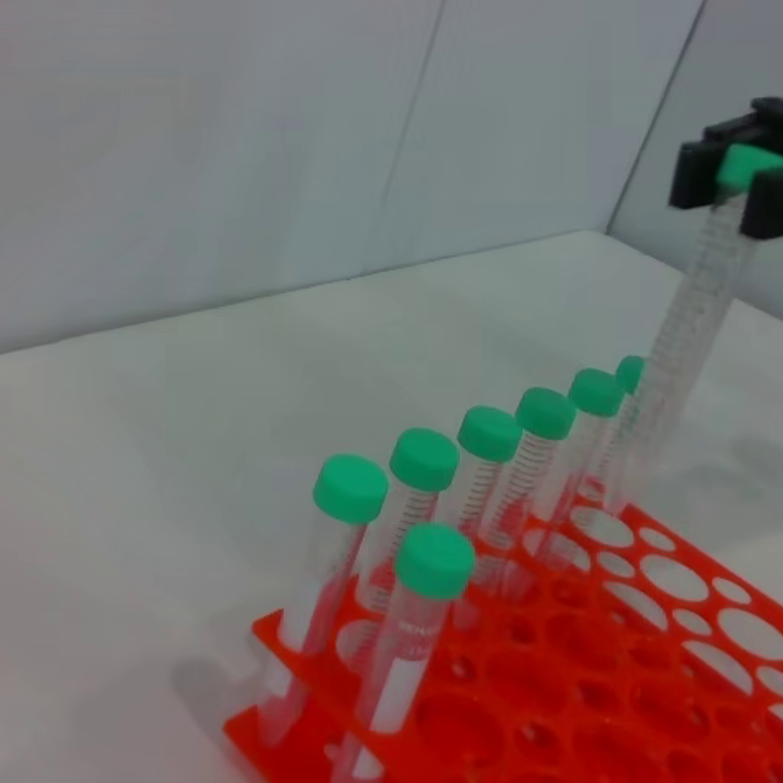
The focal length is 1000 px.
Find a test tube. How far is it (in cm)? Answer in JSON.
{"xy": [351, 485], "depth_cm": 28.4}
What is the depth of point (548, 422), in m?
0.373
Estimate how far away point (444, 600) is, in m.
0.269
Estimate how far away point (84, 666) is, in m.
0.351
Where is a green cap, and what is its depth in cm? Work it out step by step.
Position in the image: (436, 559)
Edges: (402, 548), (470, 574)
Size in pixels = √((470 − 402)² + (574 − 548)²) = 73 px
Actual size ≈ 1.9 cm
Distance from the camera = focal length × actual size / size in pixels = 1000 × 1.9 / 73 = 26.0 cm
